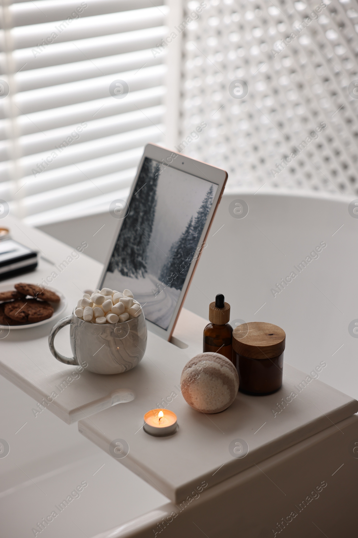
> Measure the marble ceramic mug seen at 103,343 to the amber glass jar seen at 258,357, straight line. Report lengths in cm. Round it. Answer in a sentence.
The estimated distance from the amber glass jar seen at 258,357 to the marble ceramic mug seen at 103,343 is 19 centimetres.
> The tablet is it farther from camera than the amber glass dropper bottle?
yep
> So how far away from us is the amber glass jar seen at 258,357 in this picture? Report lengths in cm. Round it. Answer in a sentence.
From the look of it, the amber glass jar seen at 258,357 is 94 centimetres from the camera.
> How far into the scene is the surface at 209,416, counting from the camera? Report lengths in cm. Round it. Answer in a sentence.
The surface at 209,416 sits 94 centimetres from the camera.
